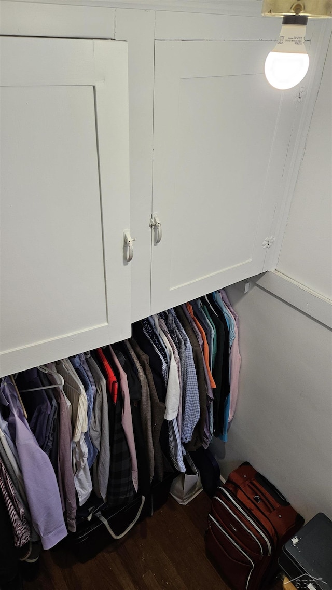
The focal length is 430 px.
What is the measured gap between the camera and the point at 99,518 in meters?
1.80

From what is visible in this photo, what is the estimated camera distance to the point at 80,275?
104 cm

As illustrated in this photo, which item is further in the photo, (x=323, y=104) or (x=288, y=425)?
(x=288, y=425)

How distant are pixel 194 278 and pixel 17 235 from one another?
62 centimetres

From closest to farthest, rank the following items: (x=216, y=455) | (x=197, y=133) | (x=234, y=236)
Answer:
(x=197, y=133) → (x=234, y=236) → (x=216, y=455)

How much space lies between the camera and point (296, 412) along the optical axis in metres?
1.68

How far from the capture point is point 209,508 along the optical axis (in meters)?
2.15

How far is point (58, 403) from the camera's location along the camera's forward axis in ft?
4.37

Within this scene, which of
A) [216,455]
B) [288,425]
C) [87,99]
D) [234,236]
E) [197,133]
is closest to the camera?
[87,99]

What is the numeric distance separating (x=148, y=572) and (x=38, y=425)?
1.04 metres

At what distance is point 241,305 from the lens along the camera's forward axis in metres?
1.79

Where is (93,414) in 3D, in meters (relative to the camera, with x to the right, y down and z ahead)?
(-0.24, 0.40, 1.43)

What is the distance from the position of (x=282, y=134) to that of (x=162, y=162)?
45cm

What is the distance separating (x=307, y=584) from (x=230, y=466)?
73cm

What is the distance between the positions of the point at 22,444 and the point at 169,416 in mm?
535

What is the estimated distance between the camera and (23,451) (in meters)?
1.26

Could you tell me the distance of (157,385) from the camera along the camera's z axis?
4.95ft

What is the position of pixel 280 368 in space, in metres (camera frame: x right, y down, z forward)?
(0.45, 0.29, 1.70)

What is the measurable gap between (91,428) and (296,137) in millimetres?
1162

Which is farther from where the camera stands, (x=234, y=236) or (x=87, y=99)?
(x=234, y=236)

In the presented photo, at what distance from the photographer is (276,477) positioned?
1893 mm

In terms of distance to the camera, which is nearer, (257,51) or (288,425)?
(257,51)

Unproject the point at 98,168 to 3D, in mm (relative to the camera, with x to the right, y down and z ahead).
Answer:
(-147, -276, 936)
